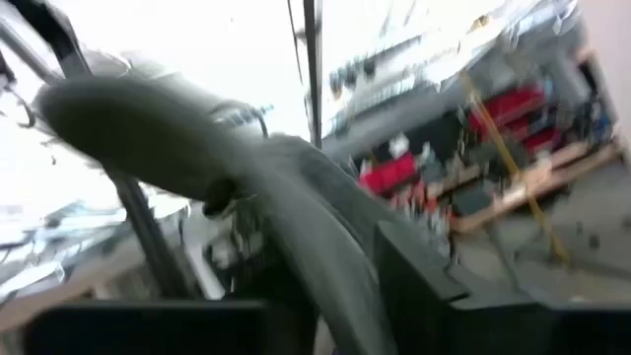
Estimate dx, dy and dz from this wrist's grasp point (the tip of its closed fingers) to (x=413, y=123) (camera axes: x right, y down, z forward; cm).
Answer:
(151.7, -91.1, 494.3)

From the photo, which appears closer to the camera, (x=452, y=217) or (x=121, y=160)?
(x=121, y=160)

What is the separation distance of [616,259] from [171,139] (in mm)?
3105

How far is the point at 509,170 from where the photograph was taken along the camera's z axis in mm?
2599

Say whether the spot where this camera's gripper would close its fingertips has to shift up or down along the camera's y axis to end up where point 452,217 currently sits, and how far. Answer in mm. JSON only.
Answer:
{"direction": "down", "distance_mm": 249}

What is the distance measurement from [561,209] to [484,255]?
902mm

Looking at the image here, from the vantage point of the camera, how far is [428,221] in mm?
2171

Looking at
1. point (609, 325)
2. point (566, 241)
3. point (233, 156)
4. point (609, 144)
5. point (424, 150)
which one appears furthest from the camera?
point (424, 150)

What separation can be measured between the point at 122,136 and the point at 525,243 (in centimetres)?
361.3

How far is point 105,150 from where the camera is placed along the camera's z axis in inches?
5.21

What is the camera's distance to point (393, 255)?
0.084m

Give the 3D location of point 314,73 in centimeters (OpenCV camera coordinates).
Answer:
(-3.1, -95.6, 285.6)

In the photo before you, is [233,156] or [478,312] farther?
[233,156]

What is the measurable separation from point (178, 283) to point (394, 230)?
1.870 ft

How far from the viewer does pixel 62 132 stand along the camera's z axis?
0.129 meters

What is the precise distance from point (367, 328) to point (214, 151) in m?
0.084

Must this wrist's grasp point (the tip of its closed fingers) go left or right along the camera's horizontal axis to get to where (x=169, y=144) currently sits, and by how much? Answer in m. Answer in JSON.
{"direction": "left", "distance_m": 0.070}

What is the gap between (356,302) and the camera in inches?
3.44

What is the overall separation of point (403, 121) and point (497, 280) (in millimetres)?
2965

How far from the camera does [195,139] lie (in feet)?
0.410

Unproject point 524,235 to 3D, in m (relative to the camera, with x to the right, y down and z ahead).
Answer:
(2.007, 0.537, 3.066)

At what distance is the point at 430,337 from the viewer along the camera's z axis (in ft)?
0.214

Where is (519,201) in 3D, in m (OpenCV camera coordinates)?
(1.328, 0.143, 2.080)

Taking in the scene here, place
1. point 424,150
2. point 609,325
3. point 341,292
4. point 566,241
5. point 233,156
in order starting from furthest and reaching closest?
point 424,150 > point 566,241 > point 233,156 > point 341,292 > point 609,325

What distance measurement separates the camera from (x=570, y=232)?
2.833m

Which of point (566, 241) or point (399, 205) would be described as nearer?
point (399, 205)

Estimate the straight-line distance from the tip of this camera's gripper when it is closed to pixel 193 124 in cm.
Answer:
7.3
